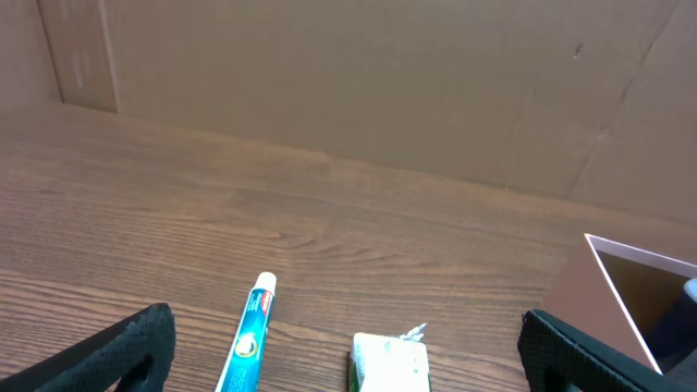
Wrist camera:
Input: Which side of the toothpaste tube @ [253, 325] is the midpoint between the toothpaste tube and the green-white packet @ [388, 368], left or right?
Output: right
Input: Which side edge of the image is the green-white packet @ [388, 368] not nearer to than the toothpaste tube, right or left?
Output: left
